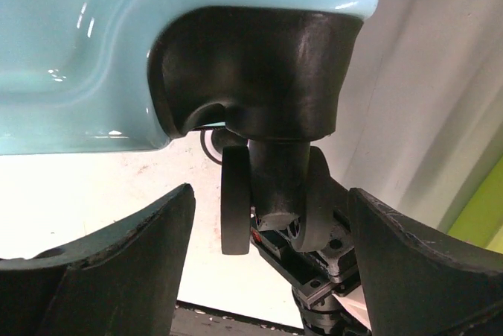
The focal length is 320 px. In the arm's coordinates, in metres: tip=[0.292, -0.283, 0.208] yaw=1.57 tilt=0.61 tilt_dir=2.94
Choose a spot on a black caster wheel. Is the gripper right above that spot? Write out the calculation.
Black caster wheel: at (236, 200)
Spot straight below the gripper: (267, 195)
Error right in the image ~ -0.014 m
Error up in the image ~ 0.002 m
Image right, in the arm's axes = (cos(yaw), sin(yaw)) = (cos(1.57), sin(1.57)) = (0.001, 1.000)
Image up, in the arm's axes = (-sin(yaw), cos(yaw)) = (-1.000, 0.001)
Move = error right * image right + error up * image up = -0.014 * (0.001, 1.000) + 0.002 * (-1.000, 0.001) = (-0.002, -0.014) m
New position = tip + move = (0.292, -0.283) + (-0.002, -0.014) = (0.290, -0.297) m
Length of the move = sqrt((-0.002)**2 + (-0.014)**2) = 0.014 m
Lined up (within 0.02 m)? 0.014 < 0.02, so yes
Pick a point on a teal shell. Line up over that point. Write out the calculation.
Teal shell: at (52, 68)
Spot straight below the gripper: (267, 195)
Error right in the image ~ -0.066 m
Error up in the image ~ 0.058 m
Image right, in the arm's axes = (cos(yaw), sin(yaw)) = (cos(1.57), sin(1.57)) = (0.001, 1.000)
Image up, in the arm's axes = (-sin(yaw), cos(yaw)) = (-1.000, 0.001)
Move = error right * image right + error up * image up = -0.066 * (0.001, 1.000) + 0.058 * (-1.000, 0.001) = (-0.058, -0.066) m
New position = tip + move = (0.292, -0.283) + (-0.058, -0.066) = (0.234, -0.349) m
Length of the move = sqrt((-0.058)**2 + (-0.066)**2) = 0.088 m
Lined up before the move (within 0.02 m)? 0.088 >= 0.02, so no
